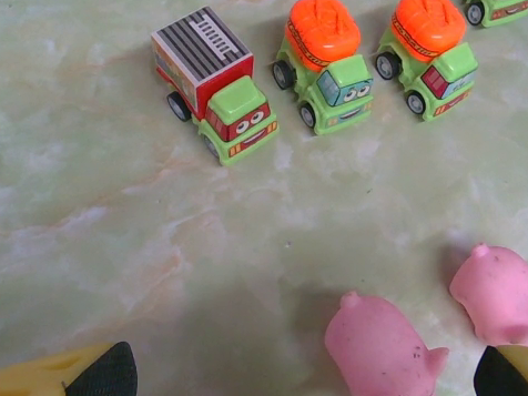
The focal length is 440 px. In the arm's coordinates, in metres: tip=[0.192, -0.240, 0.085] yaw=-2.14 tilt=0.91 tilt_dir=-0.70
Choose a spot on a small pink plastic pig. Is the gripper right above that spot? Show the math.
Small pink plastic pig: pixel (385, 363)
Going straight down, the gripper lands at: (274, 354)
Error right in the picture ≈ 0.034 m
Error up in the picture ≈ -0.003 m
Picture right, in the arm's axes = (cos(yaw), sin(yaw)) = (cos(-2.14), sin(-2.14)) = (-0.539, -0.842)
Picture up, in the arm's axes = (-sin(yaw), cos(yaw)) = (0.842, -0.539)
Move = error right * picture right + error up * picture up = 0.034 * (-0.539, -0.842) + (-0.003) * (0.842, -0.539) = (-0.021, -0.027) m
Target = tip + move = (0.192, -0.240) + (-0.021, -0.027) = (0.171, -0.267) m
Distance to move = sqrt((-0.021)^2 + (-0.027)^2) = 0.034 m
Lined up (within 0.02 m)? 0.034 >= 0.02, so no
